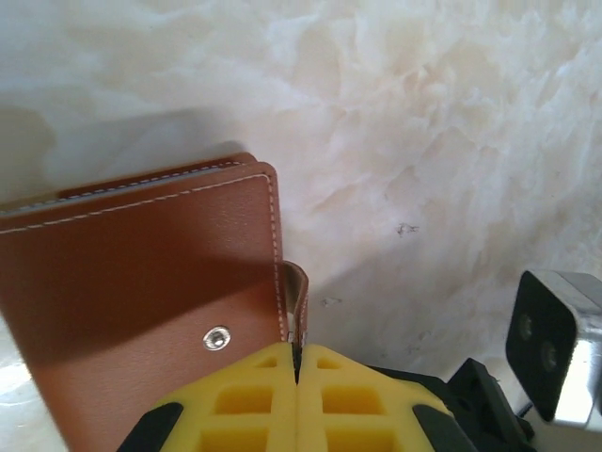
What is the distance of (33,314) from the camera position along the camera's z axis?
0.087 metres

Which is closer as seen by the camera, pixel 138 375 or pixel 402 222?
pixel 138 375

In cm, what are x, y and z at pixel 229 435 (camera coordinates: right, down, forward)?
(-1.0, 3.3, 5.8)

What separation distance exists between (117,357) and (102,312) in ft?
0.052

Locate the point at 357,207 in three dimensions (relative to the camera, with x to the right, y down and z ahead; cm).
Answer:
(2.7, -0.9, 16.0)

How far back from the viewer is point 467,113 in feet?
0.604

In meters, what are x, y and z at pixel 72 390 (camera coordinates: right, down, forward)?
(-0.060, 0.044, 0.099)

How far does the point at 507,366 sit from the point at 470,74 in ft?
0.751

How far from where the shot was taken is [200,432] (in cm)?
5.7

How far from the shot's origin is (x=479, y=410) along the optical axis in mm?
154

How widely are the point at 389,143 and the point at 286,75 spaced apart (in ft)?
0.190

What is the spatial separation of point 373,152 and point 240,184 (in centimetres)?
7.6

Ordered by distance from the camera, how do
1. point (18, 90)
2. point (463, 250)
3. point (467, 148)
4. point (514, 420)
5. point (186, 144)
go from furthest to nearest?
1. point (463, 250)
2. point (467, 148)
3. point (514, 420)
4. point (186, 144)
5. point (18, 90)

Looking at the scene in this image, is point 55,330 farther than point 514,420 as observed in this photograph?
No

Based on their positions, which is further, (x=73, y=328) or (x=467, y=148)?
(x=467, y=148)

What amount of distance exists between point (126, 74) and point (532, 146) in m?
0.231

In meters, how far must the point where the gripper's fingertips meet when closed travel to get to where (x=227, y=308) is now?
0.032

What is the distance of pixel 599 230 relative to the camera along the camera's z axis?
0.323m

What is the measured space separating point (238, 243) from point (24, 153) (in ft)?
0.195

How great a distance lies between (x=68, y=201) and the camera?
88mm

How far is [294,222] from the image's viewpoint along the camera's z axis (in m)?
0.144

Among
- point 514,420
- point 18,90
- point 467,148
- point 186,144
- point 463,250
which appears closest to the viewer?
point 18,90

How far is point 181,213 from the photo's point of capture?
97 mm

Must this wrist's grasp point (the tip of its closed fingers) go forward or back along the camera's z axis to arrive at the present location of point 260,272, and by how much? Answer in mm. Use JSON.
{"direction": "forward", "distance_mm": 23}

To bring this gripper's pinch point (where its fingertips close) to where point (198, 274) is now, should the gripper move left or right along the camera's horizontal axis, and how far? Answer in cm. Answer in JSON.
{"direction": "left", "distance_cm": 2.9}

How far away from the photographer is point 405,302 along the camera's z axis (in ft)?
0.643

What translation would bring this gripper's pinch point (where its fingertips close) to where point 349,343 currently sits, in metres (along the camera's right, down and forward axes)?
(0.026, 0.021, 0.086)
